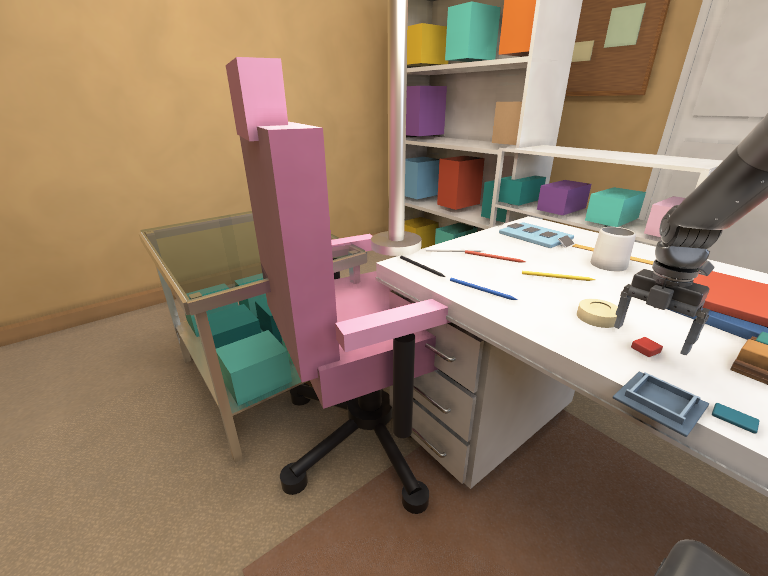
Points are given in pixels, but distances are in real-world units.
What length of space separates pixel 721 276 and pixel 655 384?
54.6 cm

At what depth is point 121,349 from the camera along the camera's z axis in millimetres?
2046

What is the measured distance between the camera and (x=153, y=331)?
7.230ft

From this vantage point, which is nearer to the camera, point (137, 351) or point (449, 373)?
point (449, 373)

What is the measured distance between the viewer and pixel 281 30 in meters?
2.455

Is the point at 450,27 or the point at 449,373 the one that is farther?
the point at 450,27

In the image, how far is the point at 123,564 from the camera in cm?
109.4

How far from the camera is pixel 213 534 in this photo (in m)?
1.168

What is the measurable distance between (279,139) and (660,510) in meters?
1.564

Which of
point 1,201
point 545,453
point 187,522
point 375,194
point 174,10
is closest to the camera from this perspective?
point 187,522

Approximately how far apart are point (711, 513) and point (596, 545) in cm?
42.5

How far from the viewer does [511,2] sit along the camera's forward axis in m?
1.934

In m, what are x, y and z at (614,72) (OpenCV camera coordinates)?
(1.587, -1.484, 2.597)

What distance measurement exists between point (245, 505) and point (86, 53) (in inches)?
90.81

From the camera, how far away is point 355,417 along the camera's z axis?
4.673 feet

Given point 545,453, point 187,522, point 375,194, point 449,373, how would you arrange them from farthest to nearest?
point 375,194
point 545,453
point 187,522
point 449,373

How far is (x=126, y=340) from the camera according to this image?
212.3cm

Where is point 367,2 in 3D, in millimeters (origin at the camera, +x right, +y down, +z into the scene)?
(-120, -2072, 2737)

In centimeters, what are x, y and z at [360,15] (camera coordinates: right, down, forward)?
(-17.1, -197.8, 273.9)

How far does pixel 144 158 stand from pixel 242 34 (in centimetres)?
97.1

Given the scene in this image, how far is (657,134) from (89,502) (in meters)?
3.575

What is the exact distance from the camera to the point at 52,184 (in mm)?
2031

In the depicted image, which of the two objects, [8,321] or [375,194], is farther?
[375,194]
